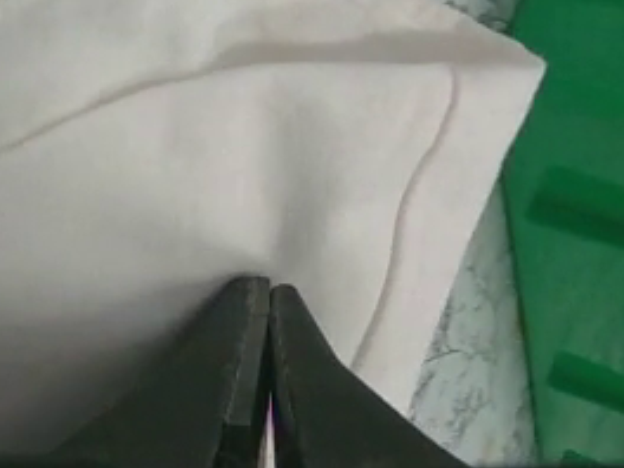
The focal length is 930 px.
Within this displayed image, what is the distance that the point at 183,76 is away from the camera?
11.2 centimetres

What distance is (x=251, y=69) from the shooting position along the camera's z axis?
0.121 meters

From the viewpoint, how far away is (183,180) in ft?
0.384

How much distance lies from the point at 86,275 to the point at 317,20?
5.1cm

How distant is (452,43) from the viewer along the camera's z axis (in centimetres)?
15.2

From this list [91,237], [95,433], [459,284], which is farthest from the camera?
[459,284]

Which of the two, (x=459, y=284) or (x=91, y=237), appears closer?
(x=91, y=237)

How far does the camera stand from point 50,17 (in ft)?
0.300

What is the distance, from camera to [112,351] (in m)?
0.114

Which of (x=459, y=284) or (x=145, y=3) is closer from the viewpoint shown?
(x=145, y=3)

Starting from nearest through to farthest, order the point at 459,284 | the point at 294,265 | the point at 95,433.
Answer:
the point at 95,433
the point at 294,265
the point at 459,284

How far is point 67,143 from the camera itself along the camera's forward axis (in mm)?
98

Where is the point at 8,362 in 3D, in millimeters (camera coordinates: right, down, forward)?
(-33, 14, 100)

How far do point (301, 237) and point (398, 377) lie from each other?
0.145 feet

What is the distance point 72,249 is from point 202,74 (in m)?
0.028

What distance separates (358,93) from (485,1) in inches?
3.51

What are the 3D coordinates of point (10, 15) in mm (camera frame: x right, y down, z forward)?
(-29, -21, 87)

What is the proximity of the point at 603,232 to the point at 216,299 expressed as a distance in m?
0.156

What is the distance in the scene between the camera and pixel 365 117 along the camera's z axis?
0.463 feet

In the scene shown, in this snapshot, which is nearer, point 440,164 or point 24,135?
point 24,135

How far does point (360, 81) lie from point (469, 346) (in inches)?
6.82

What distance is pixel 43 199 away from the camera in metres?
0.097

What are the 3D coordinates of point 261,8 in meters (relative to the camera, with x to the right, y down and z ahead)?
(-0.007, -0.030, 0.121)
